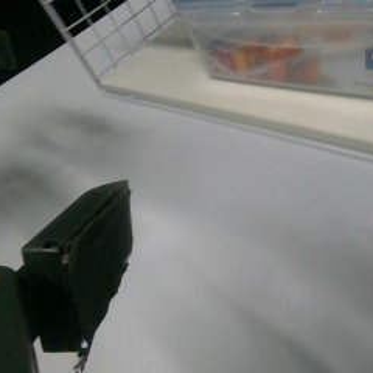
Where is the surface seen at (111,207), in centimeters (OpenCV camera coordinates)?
(-1.8, 0.5, 8.4)

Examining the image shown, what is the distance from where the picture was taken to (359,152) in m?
0.193

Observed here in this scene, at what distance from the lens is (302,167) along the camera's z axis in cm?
20.6

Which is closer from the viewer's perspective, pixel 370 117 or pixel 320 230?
pixel 320 230

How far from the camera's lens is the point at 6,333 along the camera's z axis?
53 mm

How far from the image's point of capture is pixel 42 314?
71 millimetres

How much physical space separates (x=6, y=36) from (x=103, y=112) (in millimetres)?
125

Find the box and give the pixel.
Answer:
(330, 47)

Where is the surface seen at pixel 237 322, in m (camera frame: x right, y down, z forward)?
(0.024, 0.065, 0.158)

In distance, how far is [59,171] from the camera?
11.98 inches

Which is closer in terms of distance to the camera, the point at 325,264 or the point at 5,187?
the point at 325,264

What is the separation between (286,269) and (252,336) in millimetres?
36

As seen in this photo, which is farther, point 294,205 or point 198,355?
point 294,205

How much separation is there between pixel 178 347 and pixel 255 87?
0.624 feet

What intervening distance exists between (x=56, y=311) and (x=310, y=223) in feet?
0.466

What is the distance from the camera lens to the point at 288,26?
194 millimetres

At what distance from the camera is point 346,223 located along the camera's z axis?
0.556 feet

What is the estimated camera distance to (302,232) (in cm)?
17.6
